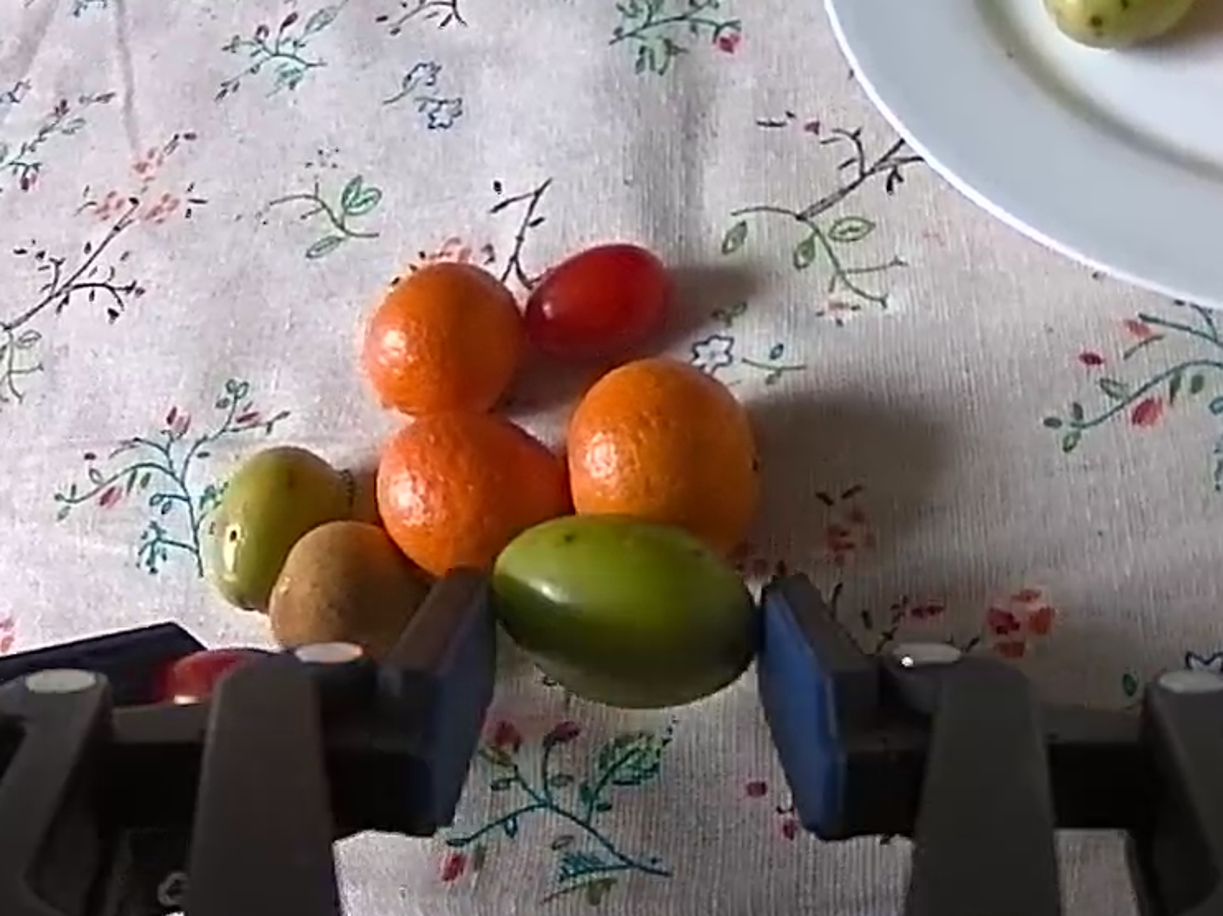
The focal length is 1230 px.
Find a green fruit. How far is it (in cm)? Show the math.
Position in the image: (625, 610)
Edge pixels: (619, 706), (626, 515)
Apparent span = √((626 − 619)² + (706 − 515)²) = 191 px
Actual span ≈ 2.2 cm
Depth = focal length × actual span ÷ apparent span = 1230 × 2.2 ÷ 191 = 14.2 cm
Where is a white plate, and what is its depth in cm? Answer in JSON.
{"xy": [935, 30], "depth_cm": 23.3}
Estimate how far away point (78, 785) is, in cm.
7.5
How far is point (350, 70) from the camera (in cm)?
30.1
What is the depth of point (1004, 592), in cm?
17.9
